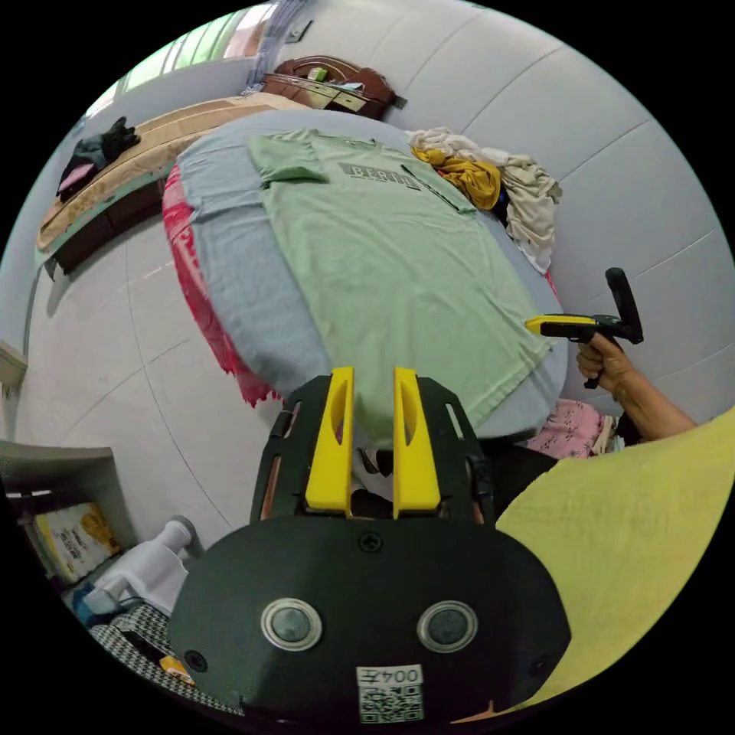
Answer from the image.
Input: I'd like the distance from the camera to point (506, 262). I need it in centimeters.
Output: 49.5 cm
Input: Of point (326, 249) and point (501, 537), which is a longer way from the camera?
Output: point (326, 249)
Input: What depth does the camera see point (523, 276) at, in centimeters?
Output: 54.6 cm
Input: Need depth of point (446, 458) from the camera. I need it in centimeters.
Output: 7.4 cm
Input: As seen in the photo, which lies farther from the camera: point (204, 290) or point (213, 527)?
Output: point (213, 527)
Input: What's the as-the-crow-flies distance from point (501, 537) to point (326, 249), in centimeters?
Output: 31.1 cm
